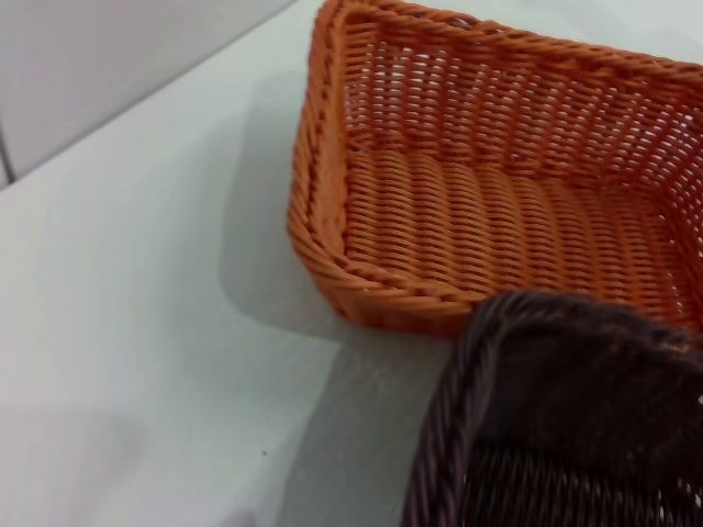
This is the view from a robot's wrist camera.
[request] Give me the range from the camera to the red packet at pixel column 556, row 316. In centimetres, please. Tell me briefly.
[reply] I can't tell, because I don't see any red packet.
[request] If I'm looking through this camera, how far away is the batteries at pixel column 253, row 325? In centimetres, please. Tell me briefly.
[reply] I can't spot any batteries.
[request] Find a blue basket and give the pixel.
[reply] I can't spot any blue basket.
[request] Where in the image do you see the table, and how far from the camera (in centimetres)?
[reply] column 133, row 331, 35.4 centimetres
